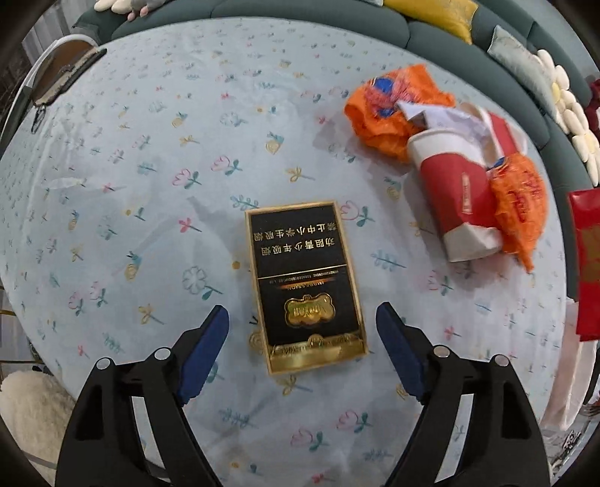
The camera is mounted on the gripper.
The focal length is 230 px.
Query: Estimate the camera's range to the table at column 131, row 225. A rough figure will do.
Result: 13 cm
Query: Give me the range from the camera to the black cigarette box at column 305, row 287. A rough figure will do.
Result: 12 cm
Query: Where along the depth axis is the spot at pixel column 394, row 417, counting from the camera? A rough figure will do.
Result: 11 cm
